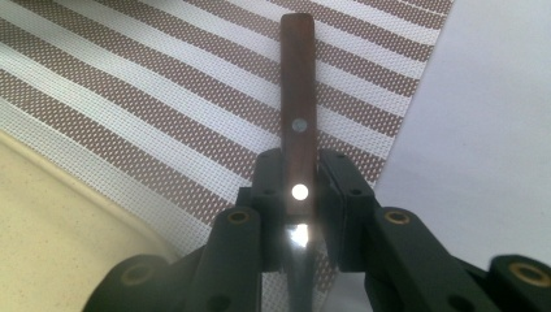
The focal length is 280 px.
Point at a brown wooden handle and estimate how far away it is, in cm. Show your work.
Pixel: (299, 146)
Opposite edges: (281, 117), (315, 117)
Span in the image = 315 - 281 = 34 px
Real span ≈ 1.1 cm
Distance = focal length * real span / span in the image = 280 * 1.1 / 34 = 9.1 cm
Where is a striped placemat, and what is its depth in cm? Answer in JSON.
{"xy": [140, 79], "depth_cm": 13.1}
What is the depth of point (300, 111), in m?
0.09
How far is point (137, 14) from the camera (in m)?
0.15
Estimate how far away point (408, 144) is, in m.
0.12
